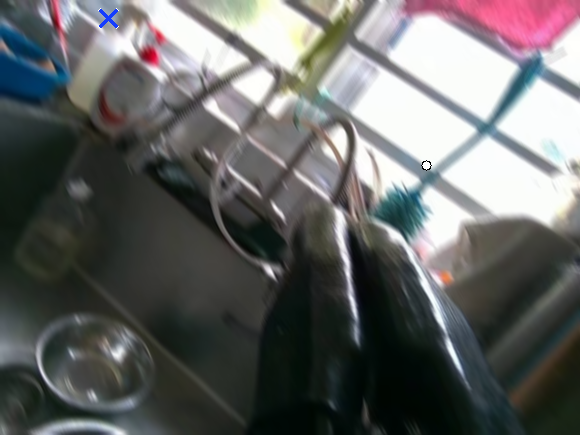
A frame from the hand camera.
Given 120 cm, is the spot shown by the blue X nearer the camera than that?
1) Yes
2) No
1)
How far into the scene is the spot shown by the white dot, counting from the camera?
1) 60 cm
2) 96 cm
1)
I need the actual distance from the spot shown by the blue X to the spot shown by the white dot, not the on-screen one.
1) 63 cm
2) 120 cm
1)
